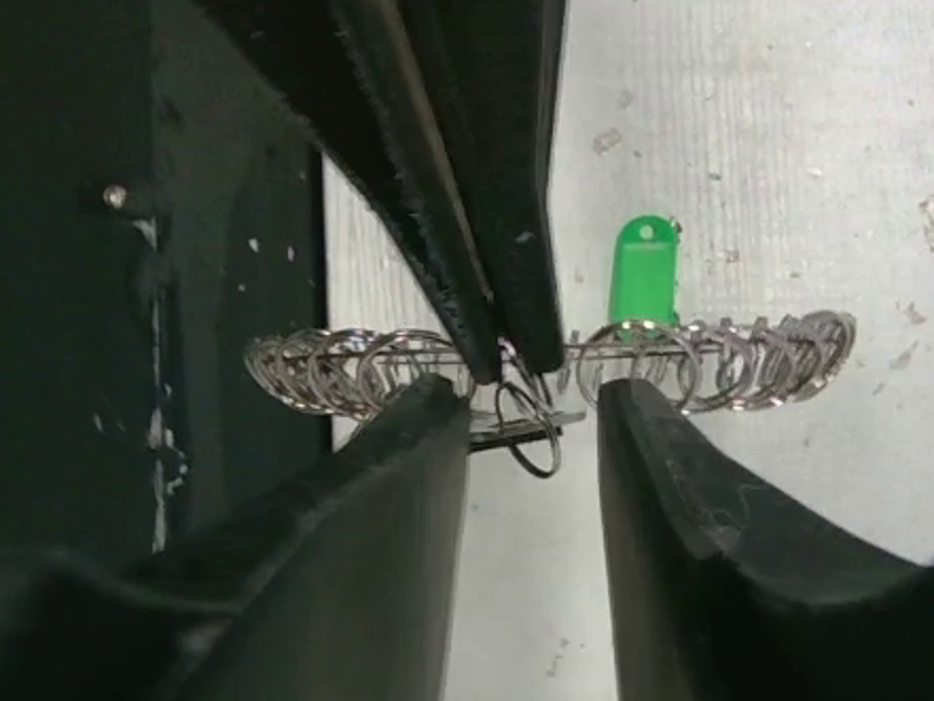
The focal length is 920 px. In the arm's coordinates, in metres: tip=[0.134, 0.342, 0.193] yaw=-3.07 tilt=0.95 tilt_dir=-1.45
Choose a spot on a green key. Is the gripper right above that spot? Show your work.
Green key: at (644, 267)
Going straight down, the gripper lands at: (579, 369)
Gap right in the image: about 0.025 m
Gap up in the image: about 0.036 m
Image right, in the arm's axes = (cos(yaw), sin(yaw)) = (cos(-3.07), sin(-3.07)) = (-0.997, -0.072)
Image up, in the arm's axes = (-sin(yaw), cos(yaw)) = (0.072, -0.997)
Move = gap right * image right + gap up * image up = 0.025 * (-0.997, -0.072) + 0.036 * (0.072, -0.997) = (-0.022, -0.038) m
Target = tip + move = (0.134, 0.342) + (-0.022, -0.038) = (0.112, 0.304) m
Length of the move = sqrt((-0.022)^2 + (-0.038)^2) = 0.044 m
Lined up (within 0.02 m)? 0.044 >= 0.02, so no
